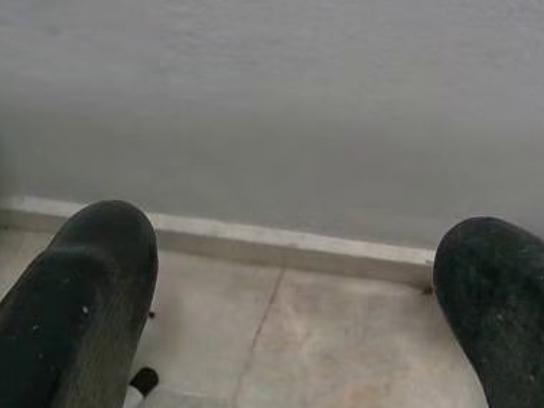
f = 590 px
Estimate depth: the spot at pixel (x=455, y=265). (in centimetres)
9.8 centimetres
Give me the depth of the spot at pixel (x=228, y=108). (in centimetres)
43.4 centimetres
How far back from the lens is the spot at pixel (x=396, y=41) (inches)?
13.4 inches
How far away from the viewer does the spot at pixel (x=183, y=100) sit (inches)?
17.0 inches
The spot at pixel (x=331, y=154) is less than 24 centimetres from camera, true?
No
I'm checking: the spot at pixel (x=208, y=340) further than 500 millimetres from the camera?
Yes
